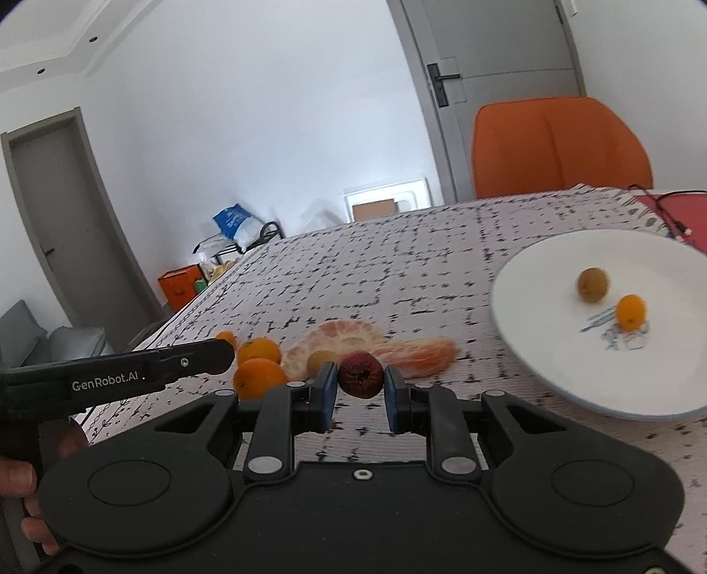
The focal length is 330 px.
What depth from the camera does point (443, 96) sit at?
1.402 meters

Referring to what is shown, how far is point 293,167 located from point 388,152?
0.568 metres

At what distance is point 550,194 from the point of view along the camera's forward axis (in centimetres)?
44.6

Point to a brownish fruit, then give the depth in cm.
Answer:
(593,285), 20.9 cm

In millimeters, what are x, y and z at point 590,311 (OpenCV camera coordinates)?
(174, 15, 211)

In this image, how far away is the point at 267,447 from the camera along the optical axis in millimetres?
62

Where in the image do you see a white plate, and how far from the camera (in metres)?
[548,327], 0.211 metres

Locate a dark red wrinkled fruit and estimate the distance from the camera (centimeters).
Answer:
(360, 374), 12.5 centimeters

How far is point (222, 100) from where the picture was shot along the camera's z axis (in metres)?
1.634

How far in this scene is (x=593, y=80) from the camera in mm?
1026

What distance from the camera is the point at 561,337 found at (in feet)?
0.660

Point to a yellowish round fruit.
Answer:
(319, 360)

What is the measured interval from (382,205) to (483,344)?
1.620m

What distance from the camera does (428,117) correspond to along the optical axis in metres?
1.479

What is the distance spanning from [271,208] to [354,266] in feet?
5.708

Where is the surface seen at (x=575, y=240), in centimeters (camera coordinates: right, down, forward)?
(18.8, -4.6, 24.8)

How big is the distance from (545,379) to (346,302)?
0.738 ft

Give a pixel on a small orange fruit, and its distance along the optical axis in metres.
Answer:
(631, 311), 0.172 metres

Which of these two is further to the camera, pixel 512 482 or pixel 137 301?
pixel 137 301

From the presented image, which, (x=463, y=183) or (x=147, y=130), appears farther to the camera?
(x=147, y=130)

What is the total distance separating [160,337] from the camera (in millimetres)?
406

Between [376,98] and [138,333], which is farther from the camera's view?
[138,333]
